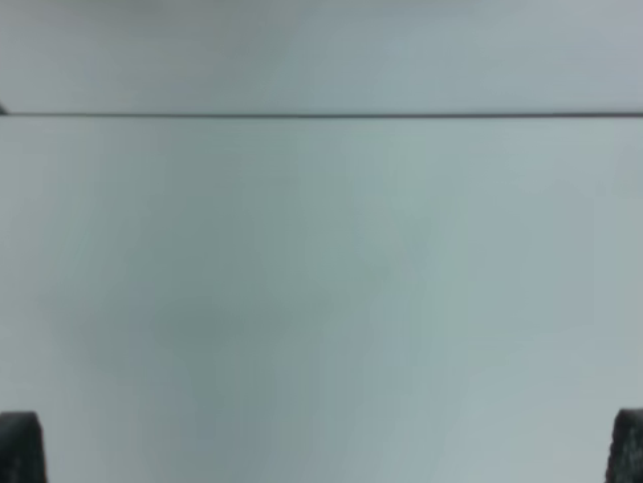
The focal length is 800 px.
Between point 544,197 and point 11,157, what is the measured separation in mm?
232

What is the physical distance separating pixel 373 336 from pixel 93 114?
0.156 m

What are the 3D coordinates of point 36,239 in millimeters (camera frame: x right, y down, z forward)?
(-122, -1, 341)

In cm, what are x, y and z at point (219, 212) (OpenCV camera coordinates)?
(-4.4, -1.2, 34.6)

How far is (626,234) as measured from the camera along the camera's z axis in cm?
35.1

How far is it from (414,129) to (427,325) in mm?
87

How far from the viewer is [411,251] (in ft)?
1.136

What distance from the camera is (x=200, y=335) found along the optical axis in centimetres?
33.7

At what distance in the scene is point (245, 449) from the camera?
33.0cm

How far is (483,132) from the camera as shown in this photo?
14.06 inches

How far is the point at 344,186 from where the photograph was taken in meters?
0.350

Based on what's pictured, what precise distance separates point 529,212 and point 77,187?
19.6 centimetres

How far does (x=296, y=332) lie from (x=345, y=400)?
35mm

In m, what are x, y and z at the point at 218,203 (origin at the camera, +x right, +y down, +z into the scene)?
(-0.045, -0.016, 0.346)

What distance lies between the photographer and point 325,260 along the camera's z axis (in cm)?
34.4

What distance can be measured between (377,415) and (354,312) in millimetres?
44

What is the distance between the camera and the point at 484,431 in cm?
33.5

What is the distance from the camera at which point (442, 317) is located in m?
0.342
